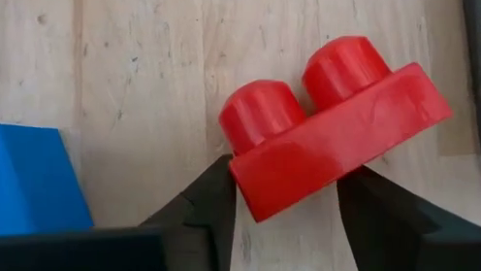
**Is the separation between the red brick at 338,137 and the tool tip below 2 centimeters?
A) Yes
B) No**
B

